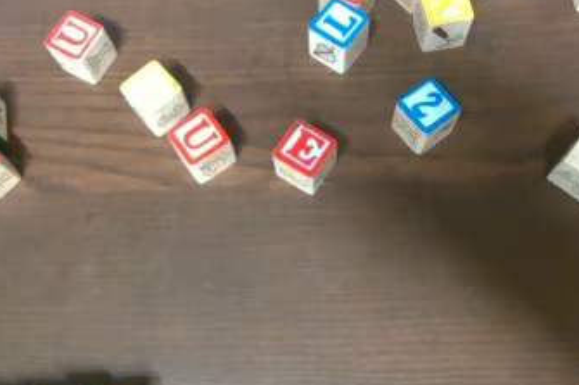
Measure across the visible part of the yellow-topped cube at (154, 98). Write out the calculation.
Actual size: about 3.2 cm
Edge pixels: (137, 112), (176, 81)
Size in pixels = sqrt((176 - 137)^2 + (112 - 81)^2) = 50 px
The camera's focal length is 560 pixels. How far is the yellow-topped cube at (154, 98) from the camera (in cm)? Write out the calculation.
Depth = focal length * actual size / size in pixels = 560 * 3.2 / 50 = 35.8 cm
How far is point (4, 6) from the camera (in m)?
0.416
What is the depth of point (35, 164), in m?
0.383
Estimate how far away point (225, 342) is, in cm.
34.8
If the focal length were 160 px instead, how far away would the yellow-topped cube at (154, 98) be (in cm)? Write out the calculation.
Depth = focal length * actual size / size in pixels = 160 * 3.2 / 50 = 10.2 cm
